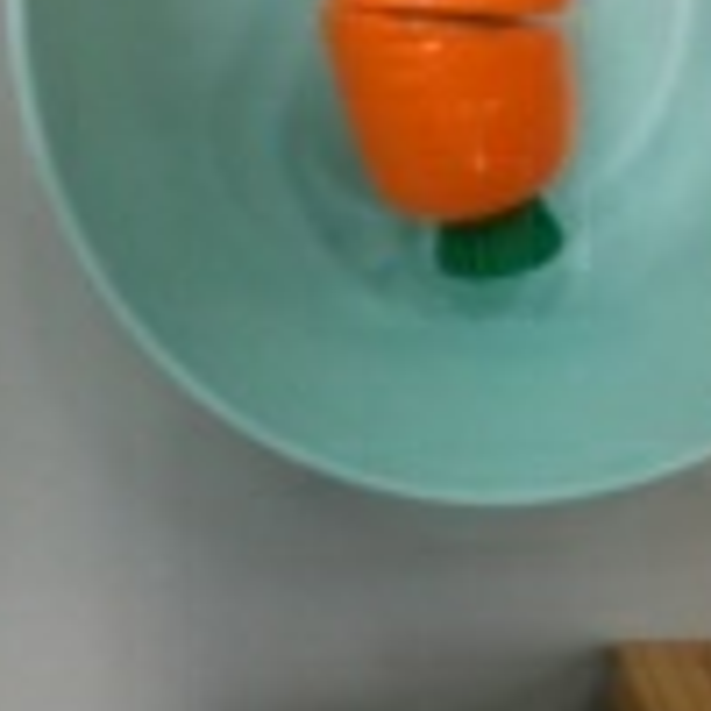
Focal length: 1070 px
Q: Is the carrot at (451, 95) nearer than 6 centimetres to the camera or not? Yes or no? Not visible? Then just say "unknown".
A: No
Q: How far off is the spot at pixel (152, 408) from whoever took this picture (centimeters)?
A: Roughly 20.5 centimetres
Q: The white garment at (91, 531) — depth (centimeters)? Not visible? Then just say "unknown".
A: unknown
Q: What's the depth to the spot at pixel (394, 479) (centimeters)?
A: Roughly 15.6 centimetres
